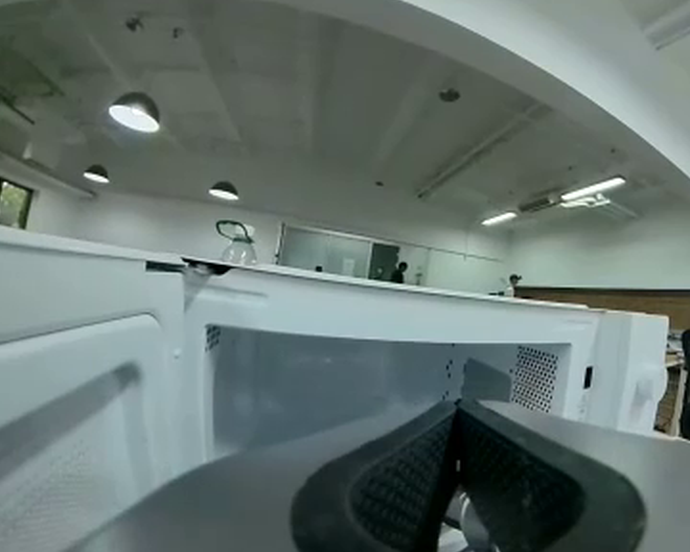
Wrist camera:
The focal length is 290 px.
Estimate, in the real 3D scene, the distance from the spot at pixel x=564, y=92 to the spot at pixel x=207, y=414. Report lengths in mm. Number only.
1783
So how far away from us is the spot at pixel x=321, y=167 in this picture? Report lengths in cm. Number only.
535.5
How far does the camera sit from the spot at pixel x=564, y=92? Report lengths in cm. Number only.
103.0
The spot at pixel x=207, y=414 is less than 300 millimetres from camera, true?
Yes.
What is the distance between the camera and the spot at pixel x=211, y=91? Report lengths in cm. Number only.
359.8
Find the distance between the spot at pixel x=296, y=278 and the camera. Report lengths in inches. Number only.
6.6
